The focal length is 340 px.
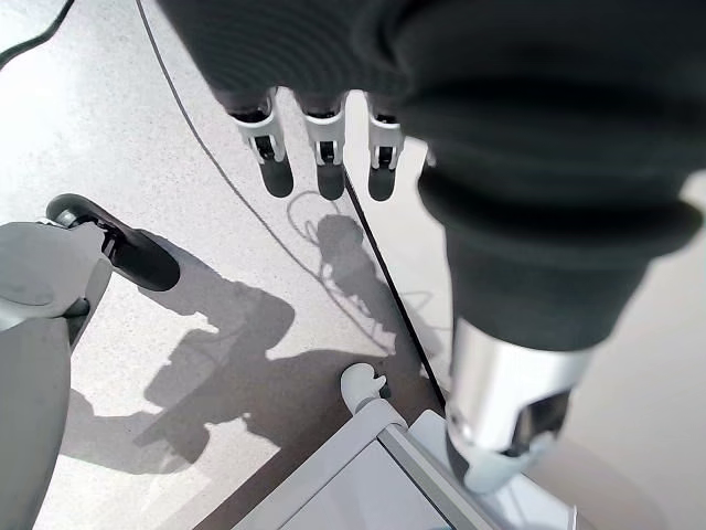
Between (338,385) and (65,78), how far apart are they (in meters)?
0.719

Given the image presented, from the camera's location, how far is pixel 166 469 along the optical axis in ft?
2.240

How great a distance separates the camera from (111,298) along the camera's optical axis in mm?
576

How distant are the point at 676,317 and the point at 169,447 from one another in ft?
2.608

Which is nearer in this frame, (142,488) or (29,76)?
(29,76)

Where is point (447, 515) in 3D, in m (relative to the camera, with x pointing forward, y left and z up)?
(0.487, -0.143, -0.315)

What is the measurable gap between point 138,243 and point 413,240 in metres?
0.454

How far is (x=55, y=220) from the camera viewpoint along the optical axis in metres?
0.501

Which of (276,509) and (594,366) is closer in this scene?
(594,366)

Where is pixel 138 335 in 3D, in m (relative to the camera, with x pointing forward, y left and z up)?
(0.607, 0.366, -0.076)

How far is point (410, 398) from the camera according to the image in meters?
0.906

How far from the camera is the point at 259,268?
26.41 inches

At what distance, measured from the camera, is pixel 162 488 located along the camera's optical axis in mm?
688

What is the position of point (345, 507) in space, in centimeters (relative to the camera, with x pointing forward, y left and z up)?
(56.3, 0.1, -35.2)

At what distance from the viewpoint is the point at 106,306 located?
57.8 cm

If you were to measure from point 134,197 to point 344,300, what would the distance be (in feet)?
1.413

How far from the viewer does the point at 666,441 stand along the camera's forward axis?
40.8cm

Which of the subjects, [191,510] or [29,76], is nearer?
[29,76]

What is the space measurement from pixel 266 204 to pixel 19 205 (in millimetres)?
355

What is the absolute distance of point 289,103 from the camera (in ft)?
2.049

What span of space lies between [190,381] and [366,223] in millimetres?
479
